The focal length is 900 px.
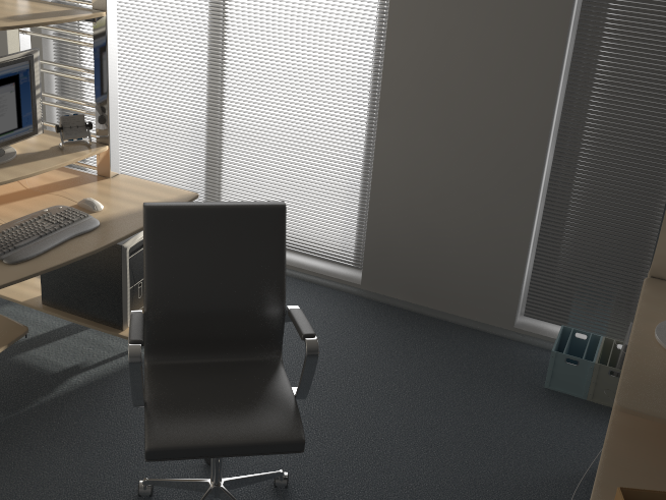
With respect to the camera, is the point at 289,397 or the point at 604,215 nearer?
the point at 289,397

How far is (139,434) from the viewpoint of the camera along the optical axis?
3.57 metres

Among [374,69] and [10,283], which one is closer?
[10,283]

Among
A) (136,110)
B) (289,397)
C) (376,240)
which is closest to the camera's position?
(289,397)

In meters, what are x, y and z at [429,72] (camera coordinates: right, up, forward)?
(0.44, 0.81, 4.09)

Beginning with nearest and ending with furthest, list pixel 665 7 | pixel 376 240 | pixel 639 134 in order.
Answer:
pixel 665 7 → pixel 639 134 → pixel 376 240

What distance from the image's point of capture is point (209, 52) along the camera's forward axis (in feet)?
15.0

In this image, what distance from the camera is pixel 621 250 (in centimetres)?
414

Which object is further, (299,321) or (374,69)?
(374,69)

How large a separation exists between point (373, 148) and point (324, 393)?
1.24 m

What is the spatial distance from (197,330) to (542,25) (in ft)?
6.42

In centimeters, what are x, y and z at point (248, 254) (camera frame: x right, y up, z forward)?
(-29, -1, 308)

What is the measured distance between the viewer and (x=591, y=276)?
13.9 feet

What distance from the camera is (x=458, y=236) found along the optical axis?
14.3 feet

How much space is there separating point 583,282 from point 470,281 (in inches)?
20.6

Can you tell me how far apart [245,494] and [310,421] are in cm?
51

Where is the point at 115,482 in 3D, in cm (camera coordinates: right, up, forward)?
(-80, -84, 332)

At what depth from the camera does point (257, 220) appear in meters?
3.07

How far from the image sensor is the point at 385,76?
4.18 m

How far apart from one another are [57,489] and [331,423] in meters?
1.10

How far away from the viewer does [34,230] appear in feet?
11.1

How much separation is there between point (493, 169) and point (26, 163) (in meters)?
2.06

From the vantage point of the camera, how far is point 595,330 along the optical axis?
4.35 metres
